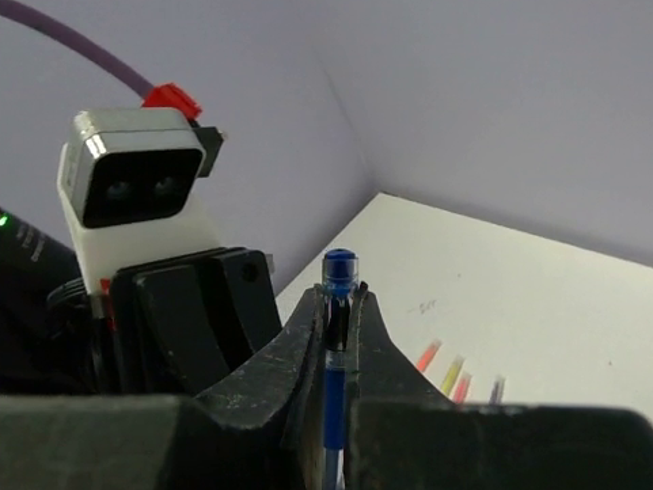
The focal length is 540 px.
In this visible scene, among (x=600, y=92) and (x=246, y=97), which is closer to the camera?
(x=600, y=92)

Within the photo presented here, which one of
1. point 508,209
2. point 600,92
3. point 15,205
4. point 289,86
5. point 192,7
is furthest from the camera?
point 289,86

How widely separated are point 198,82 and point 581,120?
49.4cm

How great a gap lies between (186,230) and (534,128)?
51.8 centimetres

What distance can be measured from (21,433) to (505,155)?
0.716m

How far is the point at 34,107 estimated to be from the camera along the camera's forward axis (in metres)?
0.627

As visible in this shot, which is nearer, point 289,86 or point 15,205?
point 15,205

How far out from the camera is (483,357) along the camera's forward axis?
63.9cm

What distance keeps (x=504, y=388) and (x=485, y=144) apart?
1.041ft

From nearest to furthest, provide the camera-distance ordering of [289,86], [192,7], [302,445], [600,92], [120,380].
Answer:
[302,445] < [120,380] < [600,92] < [192,7] < [289,86]

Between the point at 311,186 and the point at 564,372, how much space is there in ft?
1.636

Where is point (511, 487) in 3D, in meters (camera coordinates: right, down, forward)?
(0.011, 0.014, 0.030)

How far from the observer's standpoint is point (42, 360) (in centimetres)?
25.6

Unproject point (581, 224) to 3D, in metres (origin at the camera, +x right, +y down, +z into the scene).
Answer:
(0.334, -0.027, 0.676)

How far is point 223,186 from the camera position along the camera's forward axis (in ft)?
2.636

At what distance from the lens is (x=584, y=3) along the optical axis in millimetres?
474

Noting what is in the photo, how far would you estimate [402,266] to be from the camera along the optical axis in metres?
0.808

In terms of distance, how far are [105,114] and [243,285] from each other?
81mm

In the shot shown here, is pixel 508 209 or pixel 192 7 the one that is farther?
pixel 508 209

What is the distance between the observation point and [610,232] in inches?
25.59

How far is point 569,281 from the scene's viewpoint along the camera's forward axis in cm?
66.3

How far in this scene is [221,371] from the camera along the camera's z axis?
19.9 cm

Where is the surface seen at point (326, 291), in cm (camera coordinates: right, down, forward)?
(0.0, 1.2, 13.4)
